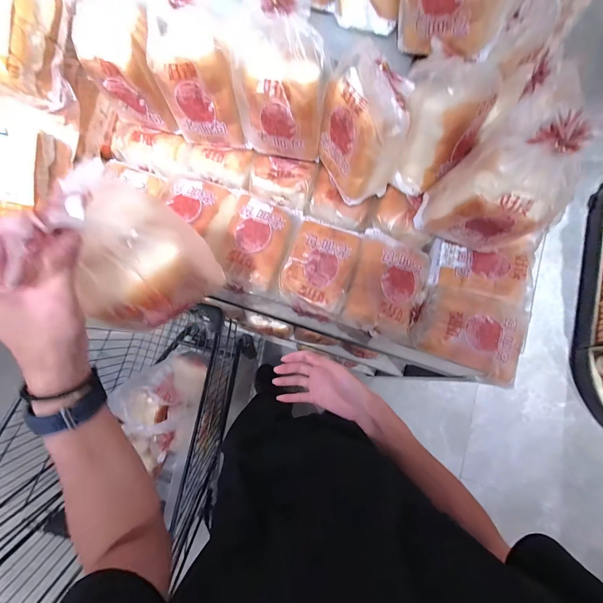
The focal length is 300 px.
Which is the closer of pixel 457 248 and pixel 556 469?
pixel 457 248

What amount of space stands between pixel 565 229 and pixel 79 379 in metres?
2.25

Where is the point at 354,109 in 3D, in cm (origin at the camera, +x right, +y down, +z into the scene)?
(8.1, -29.4, 46.7)

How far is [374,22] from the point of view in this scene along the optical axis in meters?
0.51

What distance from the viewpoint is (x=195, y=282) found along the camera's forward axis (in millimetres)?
354

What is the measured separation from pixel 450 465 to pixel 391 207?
1.39 metres

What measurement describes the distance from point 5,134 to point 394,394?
153.6 cm

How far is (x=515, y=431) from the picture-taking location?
1.47m

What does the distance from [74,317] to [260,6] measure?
46.4 centimetres

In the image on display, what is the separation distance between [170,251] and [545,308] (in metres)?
1.92

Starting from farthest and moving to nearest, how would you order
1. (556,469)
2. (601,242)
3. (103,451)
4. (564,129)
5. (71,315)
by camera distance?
(601,242) > (556,469) > (564,129) > (103,451) > (71,315)

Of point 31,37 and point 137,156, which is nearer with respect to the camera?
point 31,37

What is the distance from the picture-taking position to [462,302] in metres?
0.57

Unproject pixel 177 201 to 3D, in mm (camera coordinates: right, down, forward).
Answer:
(-239, -192, 579)

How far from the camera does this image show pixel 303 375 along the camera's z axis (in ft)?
1.76

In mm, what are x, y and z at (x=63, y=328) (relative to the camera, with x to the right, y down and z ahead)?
(-191, 22, 238)

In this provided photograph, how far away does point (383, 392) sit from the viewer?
146.5cm

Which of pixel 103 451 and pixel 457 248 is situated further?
pixel 457 248

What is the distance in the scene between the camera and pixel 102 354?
2.993 feet

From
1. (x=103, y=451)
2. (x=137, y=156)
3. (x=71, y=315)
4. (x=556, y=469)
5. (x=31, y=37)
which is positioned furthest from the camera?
(x=556, y=469)

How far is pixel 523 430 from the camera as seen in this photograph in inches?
57.71

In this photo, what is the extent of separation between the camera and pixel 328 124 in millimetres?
531

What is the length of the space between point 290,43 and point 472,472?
1765mm
